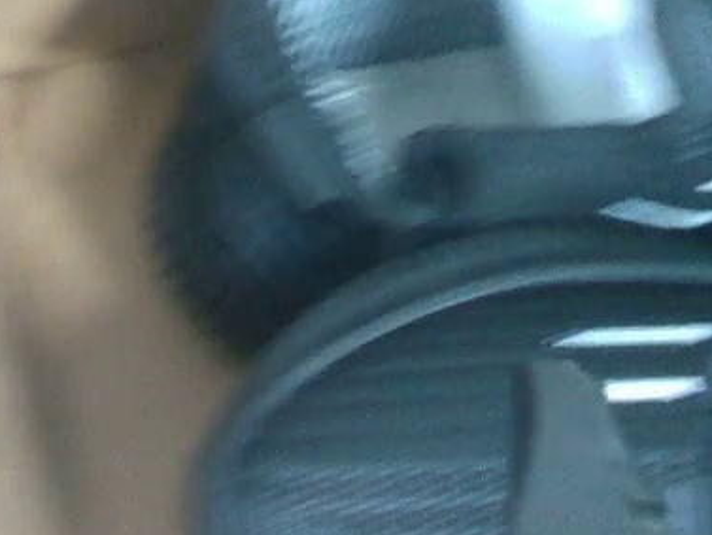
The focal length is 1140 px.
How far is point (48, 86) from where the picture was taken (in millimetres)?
311

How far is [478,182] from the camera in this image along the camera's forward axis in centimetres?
23.2

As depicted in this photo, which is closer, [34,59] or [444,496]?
[444,496]

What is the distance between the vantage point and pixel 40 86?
311 millimetres

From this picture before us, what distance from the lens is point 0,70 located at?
303 mm

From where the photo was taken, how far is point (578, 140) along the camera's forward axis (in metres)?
0.232

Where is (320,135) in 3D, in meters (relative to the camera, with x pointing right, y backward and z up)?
(-0.007, -0.235, 0.027)

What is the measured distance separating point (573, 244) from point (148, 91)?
5.43 inches

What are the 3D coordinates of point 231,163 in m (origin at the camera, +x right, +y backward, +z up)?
(-0.027, -0.248, 0.023)

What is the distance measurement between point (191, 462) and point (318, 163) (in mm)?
93

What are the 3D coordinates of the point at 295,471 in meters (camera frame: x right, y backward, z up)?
(-0.012, -0.226, -0.040)

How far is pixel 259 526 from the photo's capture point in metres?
0.226

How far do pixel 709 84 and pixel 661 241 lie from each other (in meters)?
0.036

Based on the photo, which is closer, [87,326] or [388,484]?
[388,484]

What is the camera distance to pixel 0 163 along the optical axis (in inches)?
11.91

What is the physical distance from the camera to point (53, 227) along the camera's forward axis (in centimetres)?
30.1

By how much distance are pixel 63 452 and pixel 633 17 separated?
169 millimetres

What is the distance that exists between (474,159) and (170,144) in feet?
0.273

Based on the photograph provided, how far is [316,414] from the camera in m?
0.229

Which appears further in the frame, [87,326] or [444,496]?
[87,326]

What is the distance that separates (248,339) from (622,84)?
0.348 ft
